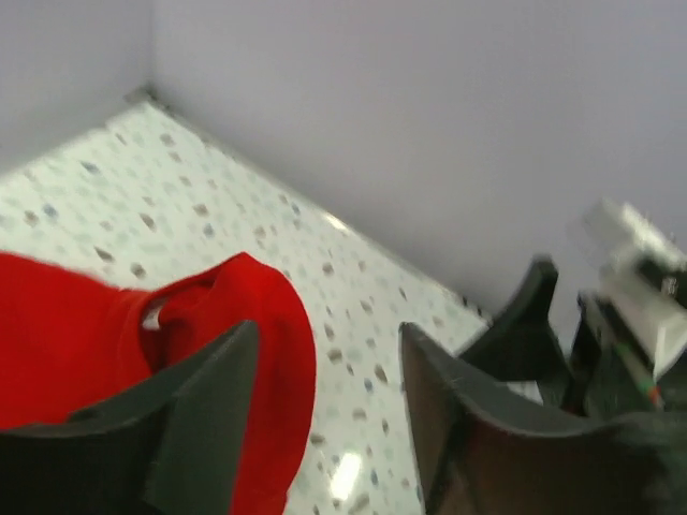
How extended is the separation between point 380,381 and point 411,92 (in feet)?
1.264

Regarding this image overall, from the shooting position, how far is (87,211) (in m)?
0.535

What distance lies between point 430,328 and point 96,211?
491 mm

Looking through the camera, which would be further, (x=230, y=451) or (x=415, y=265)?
(x=415, y=265)

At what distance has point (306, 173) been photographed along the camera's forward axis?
0.712 meters

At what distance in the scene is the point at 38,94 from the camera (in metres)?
0.536

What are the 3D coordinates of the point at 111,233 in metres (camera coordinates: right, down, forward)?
(-0.306, -0.035, 0.530)

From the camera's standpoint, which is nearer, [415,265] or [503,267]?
[503,267]

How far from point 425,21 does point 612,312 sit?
0.420 m

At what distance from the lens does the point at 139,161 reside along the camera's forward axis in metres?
0.609

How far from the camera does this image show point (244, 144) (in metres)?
0.729

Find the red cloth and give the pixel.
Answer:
(75, 333)

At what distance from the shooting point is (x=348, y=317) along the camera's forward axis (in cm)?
59.0

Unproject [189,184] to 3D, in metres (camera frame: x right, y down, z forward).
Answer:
(-0.239, -0.115, 0.620)

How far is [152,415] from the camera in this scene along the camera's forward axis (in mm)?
70

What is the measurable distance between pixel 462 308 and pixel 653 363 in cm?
48.9

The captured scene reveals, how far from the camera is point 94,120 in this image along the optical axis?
0.624m

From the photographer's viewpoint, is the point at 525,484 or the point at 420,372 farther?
the point at 420,372
